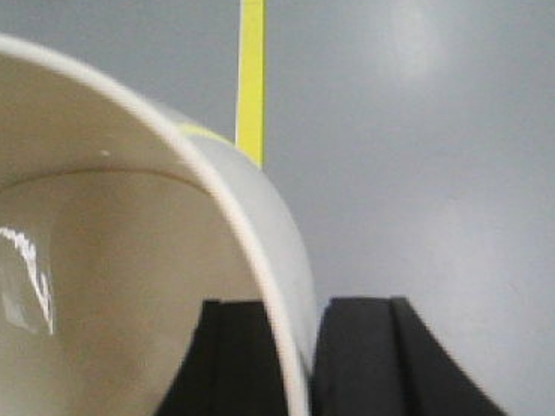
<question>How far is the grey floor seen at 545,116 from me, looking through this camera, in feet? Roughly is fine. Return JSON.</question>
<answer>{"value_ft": 5}</answer>
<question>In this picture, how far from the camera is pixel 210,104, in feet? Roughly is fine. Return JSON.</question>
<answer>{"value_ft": 5}</answer>
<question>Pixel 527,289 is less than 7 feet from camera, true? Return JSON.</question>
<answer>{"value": true}</answer>
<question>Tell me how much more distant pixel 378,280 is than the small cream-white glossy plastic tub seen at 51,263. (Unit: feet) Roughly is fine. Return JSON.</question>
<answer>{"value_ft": 3}</answer>
